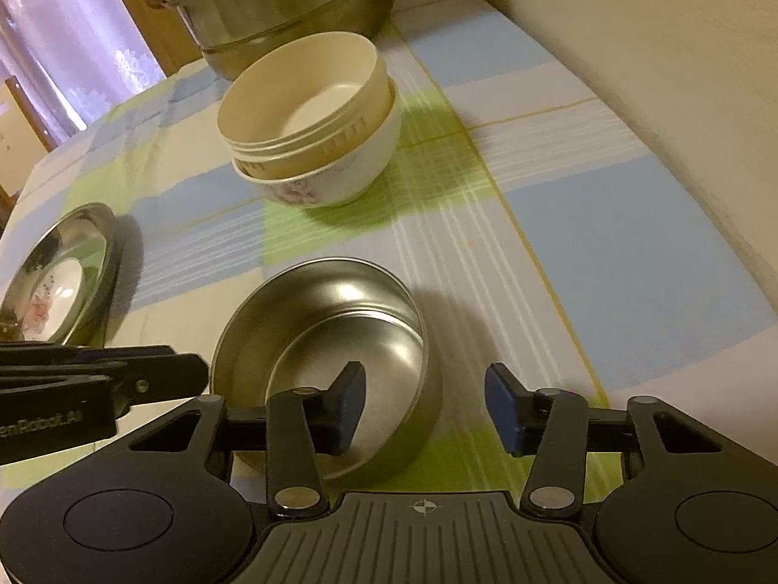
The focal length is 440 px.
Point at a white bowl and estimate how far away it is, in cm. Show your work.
Position in the image: (339, 182)
Opposite edges: (262, 192), (397, 139)
Size in pixels = sqrt((397 - 262)^2 + (192 - 139)^2) = 145 px
Physical size ≈ 9.5 cm
Distance from the camera = focal length * physical size / size in pixels = 440 * 9.5 / 145 = 28.8 cm
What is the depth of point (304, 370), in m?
0.20
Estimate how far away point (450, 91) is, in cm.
37.5
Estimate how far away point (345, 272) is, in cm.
20.0
